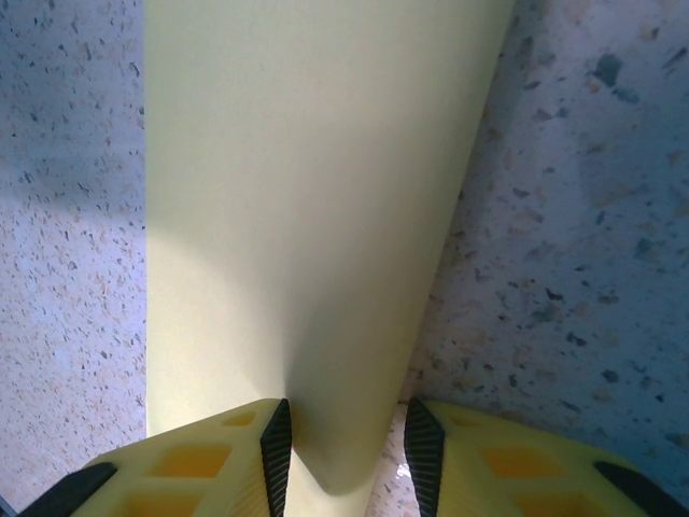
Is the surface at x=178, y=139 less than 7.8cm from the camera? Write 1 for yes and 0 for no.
0
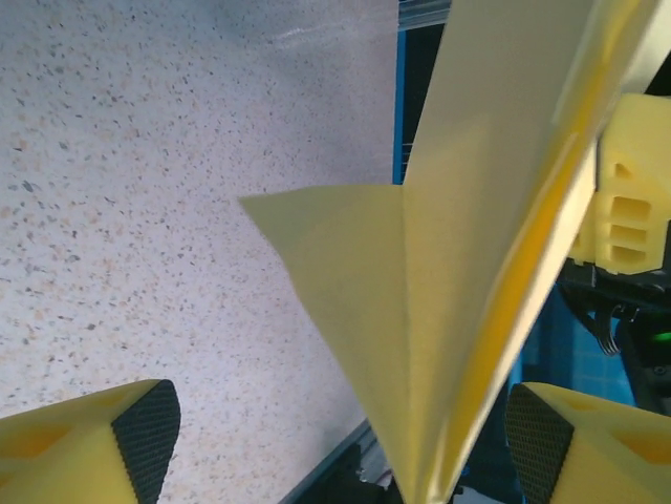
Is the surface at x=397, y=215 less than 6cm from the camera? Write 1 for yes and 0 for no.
0
